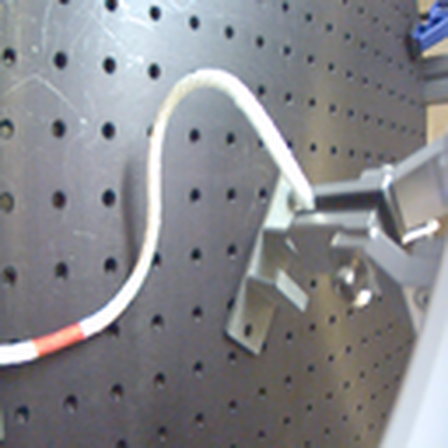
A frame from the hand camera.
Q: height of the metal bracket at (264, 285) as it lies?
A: 0.03 meters.
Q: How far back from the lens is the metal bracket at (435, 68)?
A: 0.37 meters.
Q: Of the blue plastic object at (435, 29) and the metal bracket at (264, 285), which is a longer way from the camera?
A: The blue plastic object.
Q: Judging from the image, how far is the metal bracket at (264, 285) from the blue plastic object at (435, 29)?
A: 0.30 meters.
